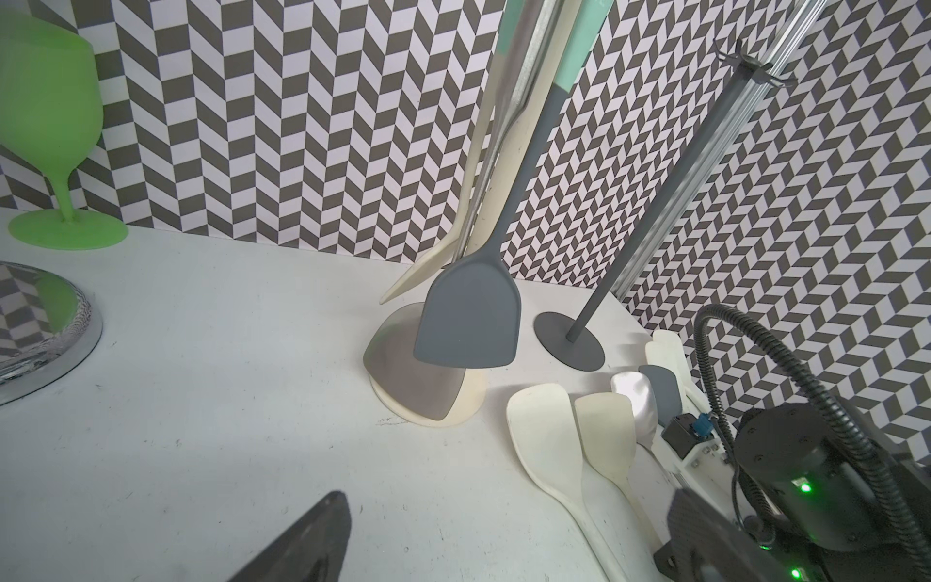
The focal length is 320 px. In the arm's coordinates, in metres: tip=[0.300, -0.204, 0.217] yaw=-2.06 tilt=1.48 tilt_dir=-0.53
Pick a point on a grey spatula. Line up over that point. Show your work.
Grey spatula: at (468, 323)
Spot straight below the gripper: below the image
Offset right in the image: about 0.008 m
Offset up in the image: about 0.176 m
Image right, in the arm's axes = (cos(yaw), sin(yaw)) = (cos(-2.06), sin(-2.06)) = (-0.470, -0.883)
Image up, in the arm's axes = (-sin(yaw), cos(yaw)) = (0.883, -0.470)
Move = offset right * image right + offset up * image up = 0.008 * (-0.470, -0.883) + 0.176 * (0.883, -0.470) = (0.152, -0.090) m
New position = tip + move = (0.300, -0.204) + (0.152, -0.090) = (0.452, -0.294) m
Length of the move = sqrt(0.152^2 + (-0.090)^2) = 0.177 m
Lined up before moving (within 0.02 m)? 0.177 >= 0.02, so no
